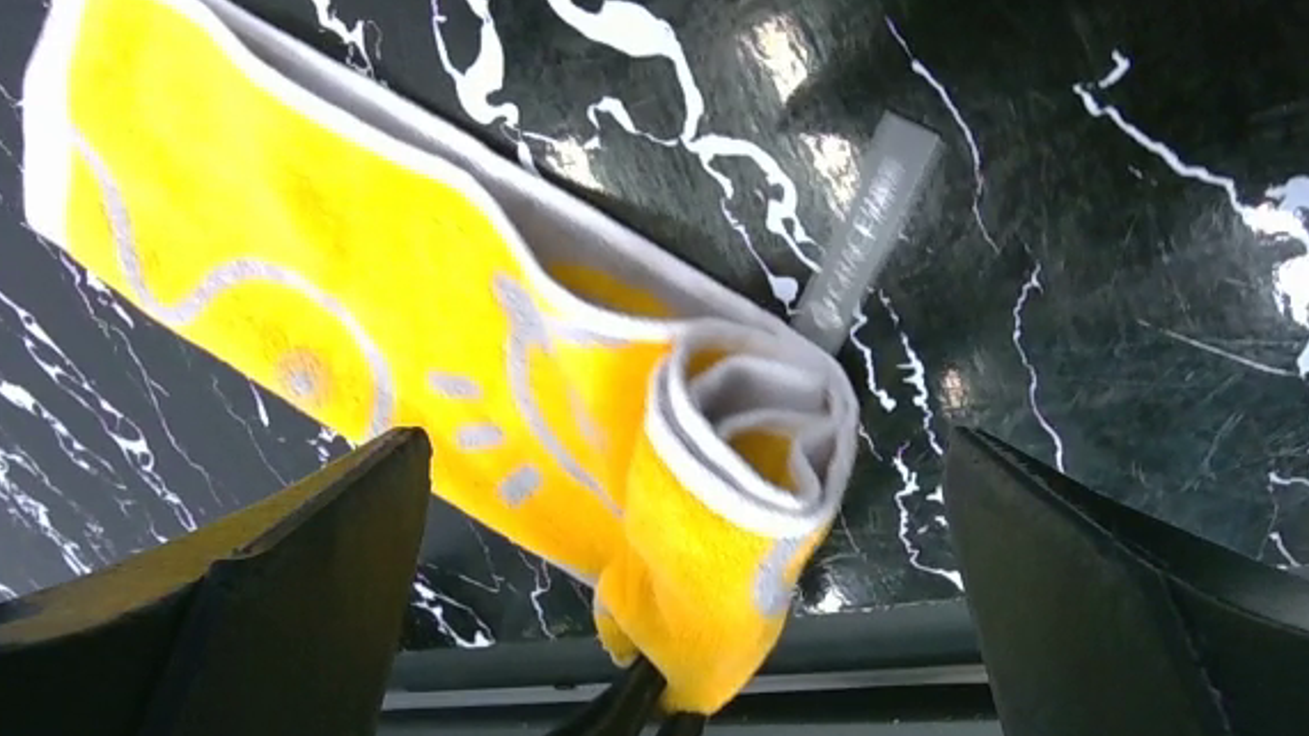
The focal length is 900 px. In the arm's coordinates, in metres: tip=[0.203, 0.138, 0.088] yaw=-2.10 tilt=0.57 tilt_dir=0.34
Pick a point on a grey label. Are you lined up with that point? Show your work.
Grey label: at (906, 147)
Spot straight below the gripper: (835, 267)
Gap right in the picture: about 0.013 m
Gap up in the picture: about 0.031 m
Picture right, in the arm's axes = (cos(yaw), sin(yaw)) = (cos(-2.10), sin(-2.10)) = (-0.505, -0.863)
Picture up, in the arm's axes = (-sin(yaw), cos(yaw)) = (0.863, -0.505)
Move = gap right * picture right + gap up * picture up = 0.013 * (-0.505, -0.863) + 0.031 * (0.863, -0.505) = (0.020, -0.027) m
New position = tip + move = (0.203, 0.138) + (0.020, -0.027) = (0.223, 0.111) m
Length of the move = sqrt(0.020^2 + (-0.027)^2) = 0.034 m
Lined up (within 0.02 m)? 0.034 >= 0.02, so no
